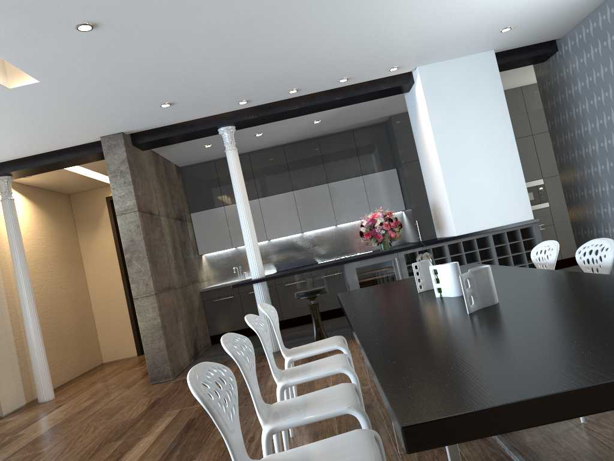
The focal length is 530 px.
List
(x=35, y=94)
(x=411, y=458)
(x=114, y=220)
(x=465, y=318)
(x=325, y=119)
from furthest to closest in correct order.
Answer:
(x=114, y=220), (x=325, y=119), (x=35, y=94), (x=411, y=458), (x=465, y=318)

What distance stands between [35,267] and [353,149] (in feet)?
17.2

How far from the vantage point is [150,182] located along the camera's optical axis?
7.06 meters

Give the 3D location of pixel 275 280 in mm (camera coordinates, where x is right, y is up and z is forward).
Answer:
(-504, -792, 8518)

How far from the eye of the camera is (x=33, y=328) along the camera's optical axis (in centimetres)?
671

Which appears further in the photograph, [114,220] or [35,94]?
[114,220]

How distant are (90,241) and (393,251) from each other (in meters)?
5.64

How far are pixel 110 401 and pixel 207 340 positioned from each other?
8.50 feet

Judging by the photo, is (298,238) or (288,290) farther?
(298,238)

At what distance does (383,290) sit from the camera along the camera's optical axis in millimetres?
3890

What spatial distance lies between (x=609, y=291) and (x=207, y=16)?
3262mm

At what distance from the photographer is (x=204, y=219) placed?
8.99 meters

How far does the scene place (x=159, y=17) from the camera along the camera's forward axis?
3.82 m

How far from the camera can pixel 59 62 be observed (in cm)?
417

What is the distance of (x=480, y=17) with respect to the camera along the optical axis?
5.19 m

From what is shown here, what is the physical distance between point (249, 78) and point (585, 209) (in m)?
4.52

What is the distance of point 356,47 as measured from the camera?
17.3 feet

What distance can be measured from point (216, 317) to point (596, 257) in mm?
6378

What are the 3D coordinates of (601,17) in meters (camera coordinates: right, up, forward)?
(3.10, 2.24, 5.60)

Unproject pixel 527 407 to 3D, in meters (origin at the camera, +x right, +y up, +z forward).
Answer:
(0.46, -0.37, 1.10)

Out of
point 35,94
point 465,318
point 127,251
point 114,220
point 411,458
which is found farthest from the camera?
point 114,220

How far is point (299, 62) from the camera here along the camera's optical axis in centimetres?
532

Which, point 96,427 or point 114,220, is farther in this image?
point 114,220
